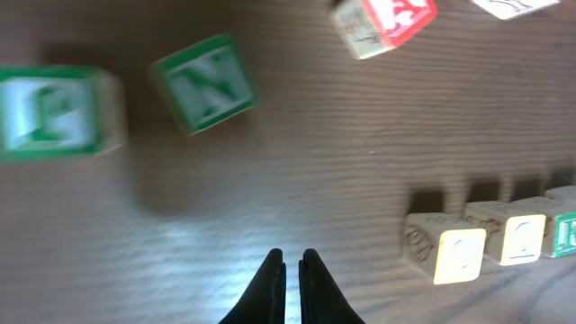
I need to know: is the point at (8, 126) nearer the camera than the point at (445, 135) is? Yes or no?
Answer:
yes
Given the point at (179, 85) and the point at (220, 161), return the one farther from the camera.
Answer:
point at (220, 161)
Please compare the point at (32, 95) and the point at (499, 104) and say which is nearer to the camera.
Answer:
point at (32, 95)
